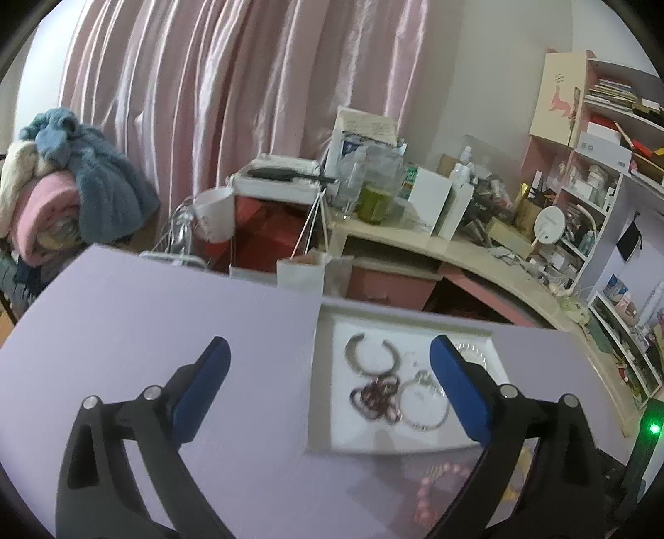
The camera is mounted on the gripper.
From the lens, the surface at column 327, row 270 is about 62 centimeters away.
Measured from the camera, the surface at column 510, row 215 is 93 centimeters away.
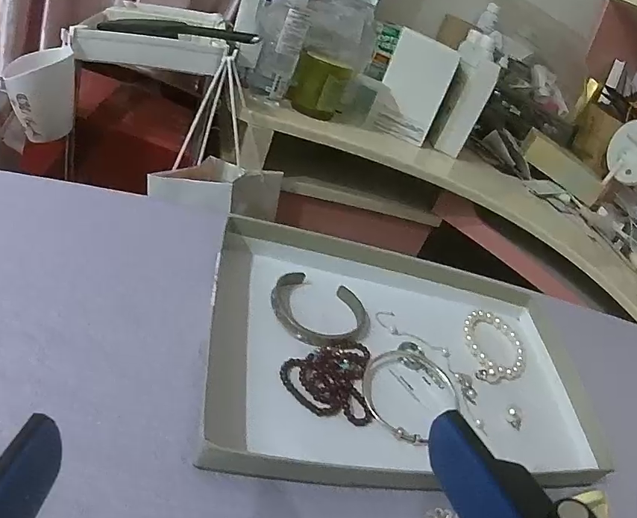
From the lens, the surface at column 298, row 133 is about 64 centimeters away.
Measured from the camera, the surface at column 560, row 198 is 90 centimeters away.
